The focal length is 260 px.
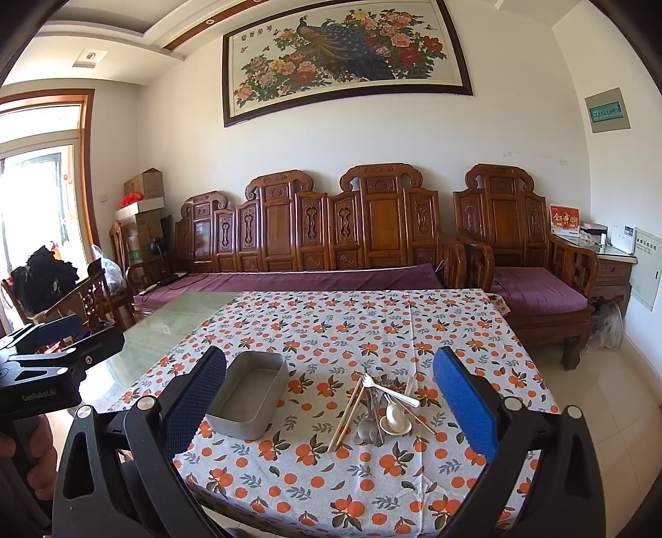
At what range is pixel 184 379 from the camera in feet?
0.277

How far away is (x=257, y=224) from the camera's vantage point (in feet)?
5.745

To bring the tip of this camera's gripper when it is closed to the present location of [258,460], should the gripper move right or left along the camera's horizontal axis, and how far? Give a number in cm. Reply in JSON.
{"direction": "left", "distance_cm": 11.9}

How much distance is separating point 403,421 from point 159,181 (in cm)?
258.4

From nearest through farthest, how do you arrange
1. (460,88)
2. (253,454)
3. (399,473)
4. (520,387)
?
(399,473) < (253,454) < (520,387) < (460,88)

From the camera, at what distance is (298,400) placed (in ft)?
1.554

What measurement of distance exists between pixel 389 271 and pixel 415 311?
0.699 m

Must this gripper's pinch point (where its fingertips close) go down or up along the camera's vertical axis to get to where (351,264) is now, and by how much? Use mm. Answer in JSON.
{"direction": "up", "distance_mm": 132}

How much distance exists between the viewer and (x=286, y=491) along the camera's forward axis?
0.278m

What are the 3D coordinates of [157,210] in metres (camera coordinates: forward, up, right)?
(1.848, 0.619, -1.550)

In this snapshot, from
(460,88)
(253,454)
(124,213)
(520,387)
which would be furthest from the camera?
(124,213)

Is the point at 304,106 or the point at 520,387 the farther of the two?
the point at 304,106

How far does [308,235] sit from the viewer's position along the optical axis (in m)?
1.659

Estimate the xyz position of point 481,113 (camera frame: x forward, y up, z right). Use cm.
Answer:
(118.9, 109.1, 99.9)

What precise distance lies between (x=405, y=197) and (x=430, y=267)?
1.493ft

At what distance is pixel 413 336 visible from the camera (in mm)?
644

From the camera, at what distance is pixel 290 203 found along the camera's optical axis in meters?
1.665

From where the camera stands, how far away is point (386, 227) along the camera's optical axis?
4.993ft

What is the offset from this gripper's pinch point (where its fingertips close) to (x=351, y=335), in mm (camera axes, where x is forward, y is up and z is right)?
(559, -119, 59)

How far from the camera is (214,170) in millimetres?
1778

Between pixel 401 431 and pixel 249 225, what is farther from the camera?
pixel 249 225

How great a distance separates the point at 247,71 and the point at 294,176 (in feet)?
3.338

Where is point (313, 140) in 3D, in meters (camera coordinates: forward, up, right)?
(1.543, 0.936, -0.109)

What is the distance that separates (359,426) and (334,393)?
4.28 inches

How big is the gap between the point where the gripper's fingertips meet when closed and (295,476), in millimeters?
325

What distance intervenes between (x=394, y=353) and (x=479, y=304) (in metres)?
0.395

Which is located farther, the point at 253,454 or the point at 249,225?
the point at 249,225
